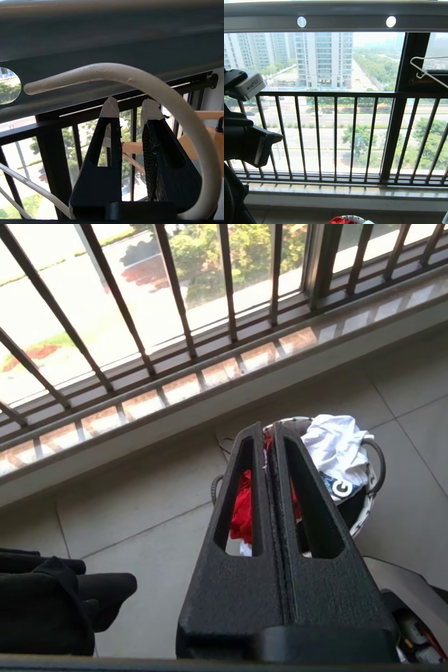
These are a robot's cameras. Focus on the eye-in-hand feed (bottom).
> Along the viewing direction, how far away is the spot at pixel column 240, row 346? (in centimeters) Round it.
About 129 centimeters.
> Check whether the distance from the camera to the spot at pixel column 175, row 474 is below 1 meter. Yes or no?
No.
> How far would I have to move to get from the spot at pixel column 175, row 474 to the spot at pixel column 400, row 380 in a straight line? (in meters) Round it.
Close to 0.90 meters.
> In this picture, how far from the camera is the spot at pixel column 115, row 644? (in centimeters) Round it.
Depth: 129 centimeters.
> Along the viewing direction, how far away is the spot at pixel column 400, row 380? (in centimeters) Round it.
Looks like 150 centimeters.
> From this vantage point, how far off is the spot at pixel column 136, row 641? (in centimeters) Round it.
129 centimeters, roughly.
